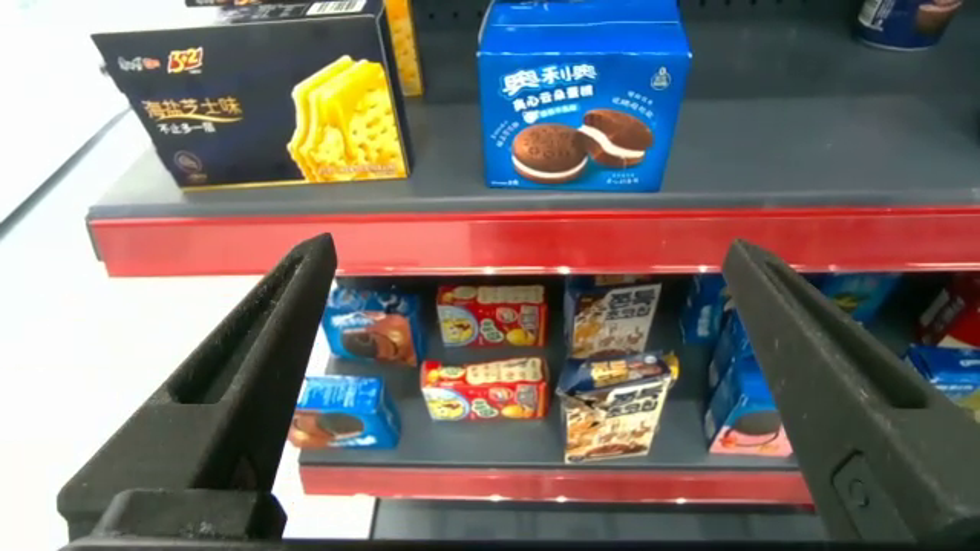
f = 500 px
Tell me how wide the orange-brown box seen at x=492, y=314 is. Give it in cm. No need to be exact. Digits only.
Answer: 15
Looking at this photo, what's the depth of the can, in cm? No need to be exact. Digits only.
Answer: 42
